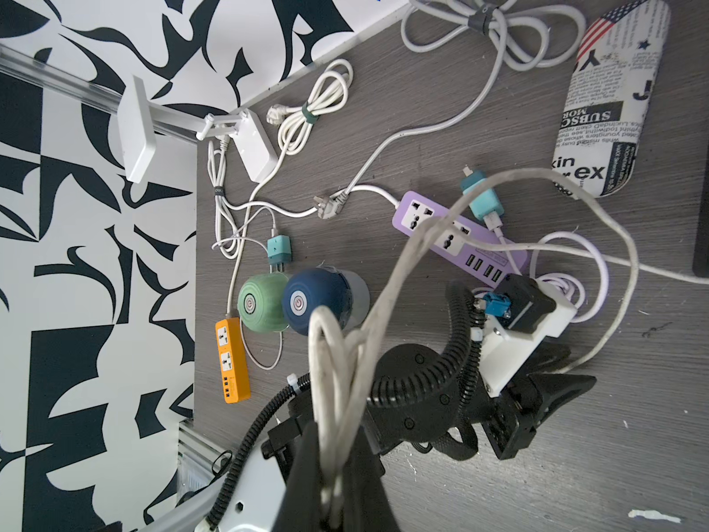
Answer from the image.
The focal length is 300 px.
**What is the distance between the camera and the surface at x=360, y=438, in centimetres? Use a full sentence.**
The distance from the camera to the surface at x=360, y=438 is 8.3 cm.

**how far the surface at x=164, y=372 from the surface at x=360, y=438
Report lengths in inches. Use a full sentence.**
The vector from the surface at x=164, y=372 to the surface at x=360, y=438 has a length of 33.2 in.

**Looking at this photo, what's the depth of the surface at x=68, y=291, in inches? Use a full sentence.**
Seen from the camera, the surface at x=68, y=291 lies at a depth of 23.7 in.

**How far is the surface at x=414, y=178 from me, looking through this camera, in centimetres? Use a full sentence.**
Measured from the camera, the surface at x=414, y=178 is 42.0 cm away.

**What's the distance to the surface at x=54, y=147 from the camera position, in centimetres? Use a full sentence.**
The surface at x=54, y=147 is at a depth of 58.6 cm.

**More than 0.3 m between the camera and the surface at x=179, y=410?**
yes

